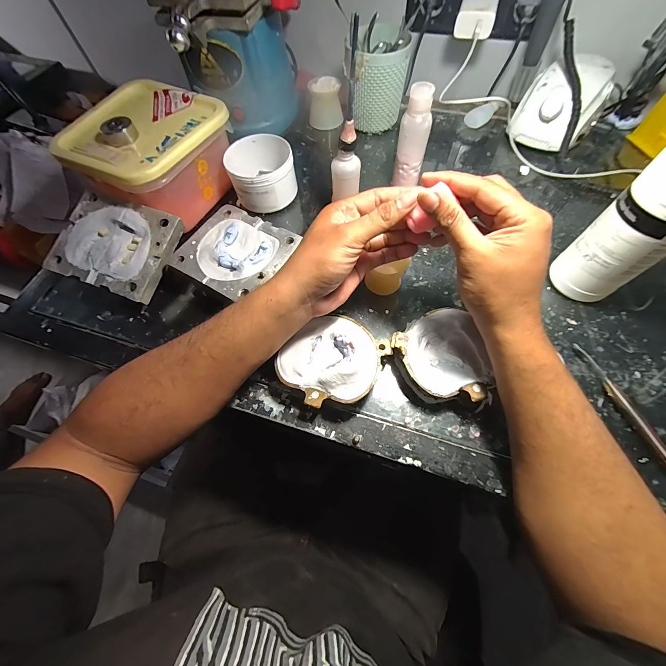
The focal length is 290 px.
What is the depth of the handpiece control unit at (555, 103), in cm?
44.2
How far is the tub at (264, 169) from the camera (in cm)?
41.7
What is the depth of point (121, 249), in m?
0.34
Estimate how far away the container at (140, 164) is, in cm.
39.7
